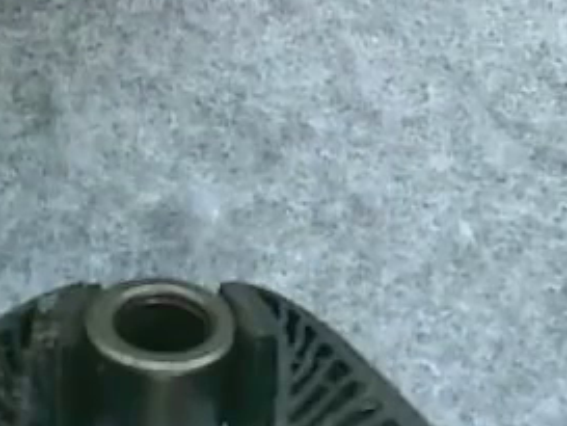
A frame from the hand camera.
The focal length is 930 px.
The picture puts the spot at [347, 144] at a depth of 0.16m.
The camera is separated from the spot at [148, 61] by 0.16m.
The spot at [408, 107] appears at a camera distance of 0.16m.
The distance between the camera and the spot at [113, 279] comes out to 0.15m.
